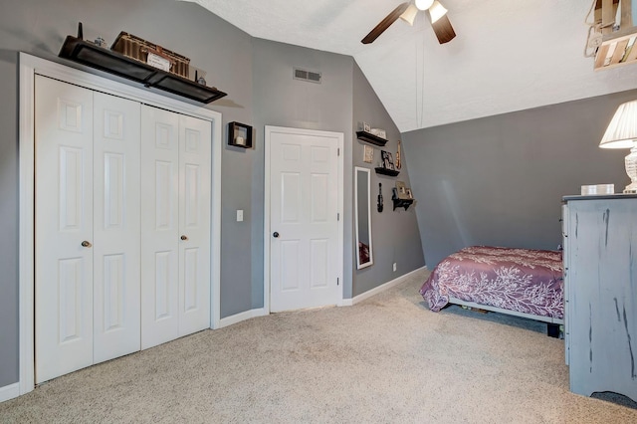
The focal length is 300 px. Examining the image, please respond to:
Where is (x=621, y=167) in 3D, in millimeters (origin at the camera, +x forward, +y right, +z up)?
(3506, 3536, 517)

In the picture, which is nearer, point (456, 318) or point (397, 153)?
point (456, 318)

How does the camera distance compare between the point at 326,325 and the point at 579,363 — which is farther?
the point at 326,325

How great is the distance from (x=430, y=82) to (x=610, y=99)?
75.6 inches

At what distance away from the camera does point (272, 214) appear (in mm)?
3365

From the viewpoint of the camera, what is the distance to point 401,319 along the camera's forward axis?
3211mm

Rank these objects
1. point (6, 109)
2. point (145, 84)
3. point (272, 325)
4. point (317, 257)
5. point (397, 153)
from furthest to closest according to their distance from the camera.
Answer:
point (397, 153) > point (317, 257) > point (272, 325) > point (145, 84) > point (6, 109)

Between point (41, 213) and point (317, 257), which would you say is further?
point (317, 257)

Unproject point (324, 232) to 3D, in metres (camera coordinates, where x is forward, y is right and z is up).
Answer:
(3.61, 0.08, -0.25)

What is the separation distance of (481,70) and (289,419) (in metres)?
3.95

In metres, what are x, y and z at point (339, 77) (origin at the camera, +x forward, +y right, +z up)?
(3.65, 0.26, 1.64)

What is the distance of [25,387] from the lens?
1.89 meters

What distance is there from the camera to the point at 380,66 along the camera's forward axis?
12.5 feet

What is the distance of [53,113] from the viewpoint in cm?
201

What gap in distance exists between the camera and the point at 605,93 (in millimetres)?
3328

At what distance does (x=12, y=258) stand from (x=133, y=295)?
0.80m

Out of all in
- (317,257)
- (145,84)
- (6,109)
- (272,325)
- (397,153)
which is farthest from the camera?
(397,153)

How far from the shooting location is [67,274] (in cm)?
209

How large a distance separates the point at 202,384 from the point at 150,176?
166cm

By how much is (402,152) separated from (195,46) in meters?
3.45

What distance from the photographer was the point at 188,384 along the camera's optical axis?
200 cm

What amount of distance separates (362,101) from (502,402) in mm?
3412

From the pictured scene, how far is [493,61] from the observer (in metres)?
3.37
